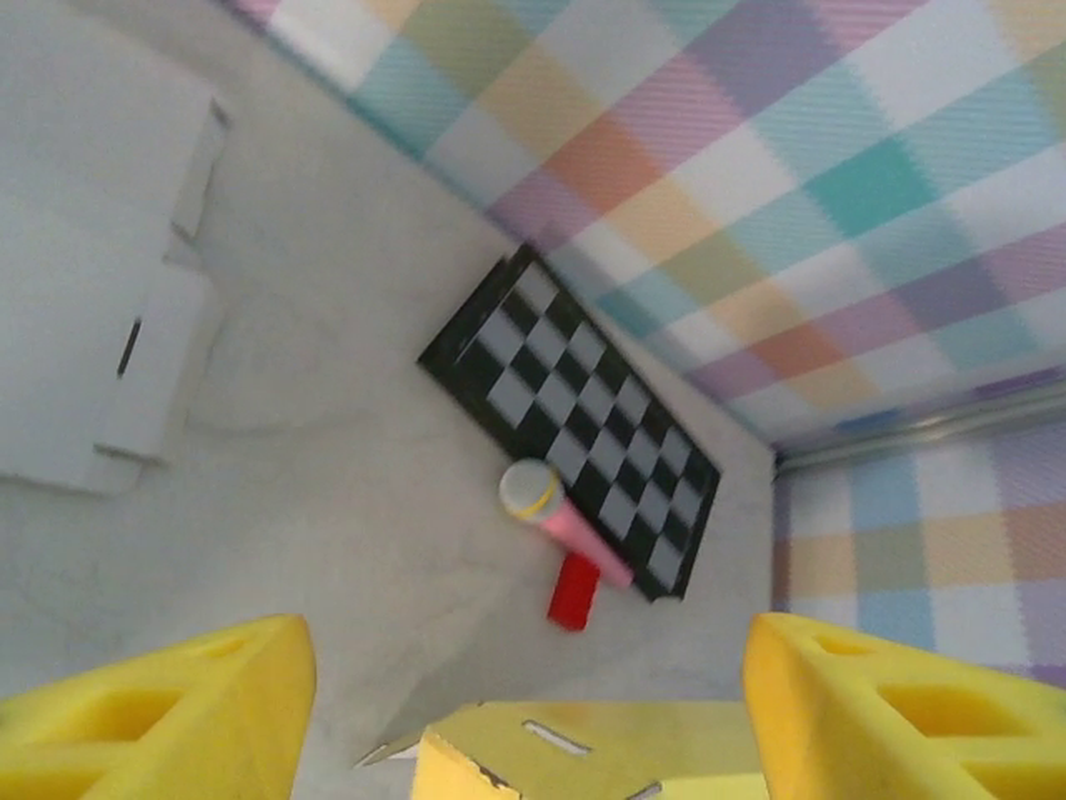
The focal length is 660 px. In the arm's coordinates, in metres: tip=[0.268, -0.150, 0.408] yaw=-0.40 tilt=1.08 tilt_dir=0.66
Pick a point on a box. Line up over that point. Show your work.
Box: pixel (583, 754)
Spot straight below the gripper: (44, 687)
Gap right in the image: about 0.137 m
Gap up in the image: about -0.026 m
Image right, in the arm's axes = (cos(yaw), sin(yaw)) = (cos(-0.40), sin(-0.40)) = (0.921, -0.389)
Image up, in the arm's axes = (-sin(yaw), cos(yaw)) = (0.389, 0.921)
Move = gap right * image right + gap up * image up = 0.137 * (0.921, -0.389) + (-0.026) * (0.389, 0.921) = (0.116, -0.077) m
Target = tip + move = (0.268, -0.150) + (0.116, -0.077) = (0.384, -0.227) m
Length of the move = sqrt(0.116^2 + (-0.077)^2) = 0.139 m
Lined up to begin with (within 0.02 m)? 0.139 >= 0.02, so no
